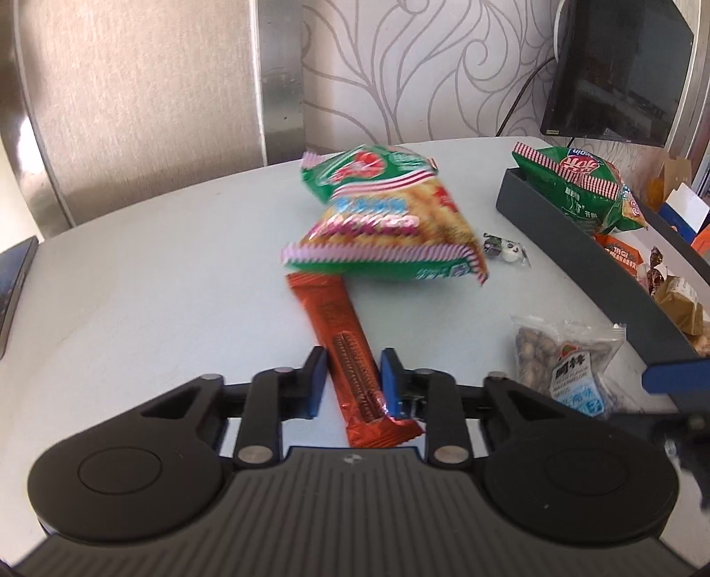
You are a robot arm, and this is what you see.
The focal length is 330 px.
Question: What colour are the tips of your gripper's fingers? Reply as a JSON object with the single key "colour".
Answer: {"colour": "blue"}

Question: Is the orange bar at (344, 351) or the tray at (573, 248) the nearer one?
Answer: the orange bar

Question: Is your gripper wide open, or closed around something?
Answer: Closed around something

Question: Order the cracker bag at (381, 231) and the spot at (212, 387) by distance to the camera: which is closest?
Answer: the spot at (212, 387)

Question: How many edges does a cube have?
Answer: A cube has twelve edges.

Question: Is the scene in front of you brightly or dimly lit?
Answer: Brightly lit

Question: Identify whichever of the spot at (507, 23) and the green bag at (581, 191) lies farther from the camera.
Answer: the spot at (507, 23)

